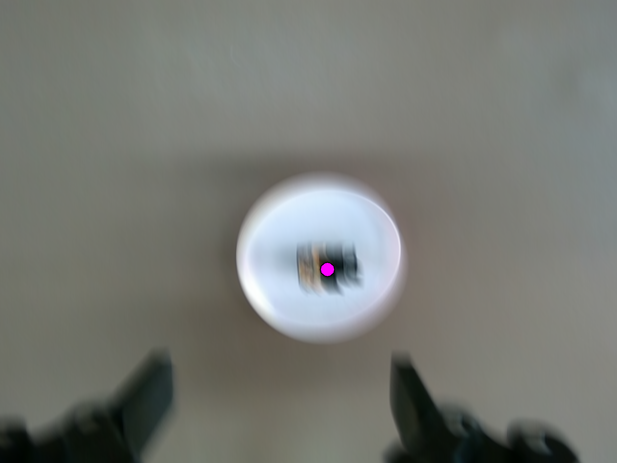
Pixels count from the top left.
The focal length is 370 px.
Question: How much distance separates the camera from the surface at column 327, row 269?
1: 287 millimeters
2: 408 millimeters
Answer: 2

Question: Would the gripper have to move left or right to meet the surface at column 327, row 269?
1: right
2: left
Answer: 1

